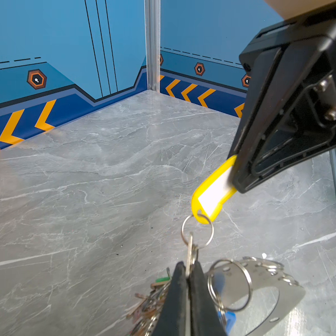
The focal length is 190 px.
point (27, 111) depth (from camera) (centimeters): 52.7
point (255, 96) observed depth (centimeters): 10.8
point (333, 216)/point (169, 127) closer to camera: point (333, 216)
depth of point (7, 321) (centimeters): 23.9
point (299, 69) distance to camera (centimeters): 8.5
